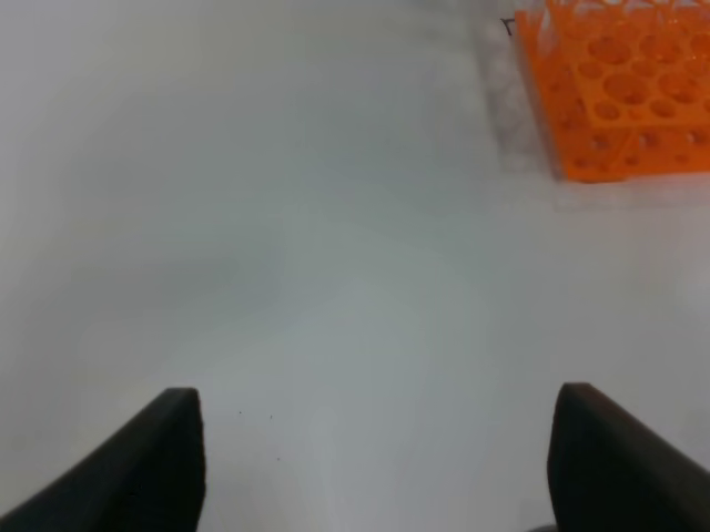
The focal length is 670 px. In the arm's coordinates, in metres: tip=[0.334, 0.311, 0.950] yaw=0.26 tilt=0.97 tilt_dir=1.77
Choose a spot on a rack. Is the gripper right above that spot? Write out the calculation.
Rack: pixel (621, 90)
Going straight down, the gripper lands: below the picture
Offset right in the picture ≈ 0.177 m
Offset up in the picture ≈ 0.280 m
Picture right, in the arm's axes = (cos(yaw), sin(yaw)) = (cos(0.26), sin(0.26)) = (0.966, 0.257)
Picture up, in the arm's axes = (-sin(yaw), cos(yaw)) = (-0.257, 0.966)
Move = offset right × picture right + offset up × picture up = 0.177 × (0.966, 0.257) + 0.280 × (-0.257, 0.966) = (0.099, 0.316) m
Goal = tip + move = (0.334, 0.311) + (0.099, 0.316) = (0.433, 0.627) m
Distance to move = √(0.099² + 0.316²) = 0.331 m
Lined up (within 0.02 m)? 0.331 ≥ 0.02, so no
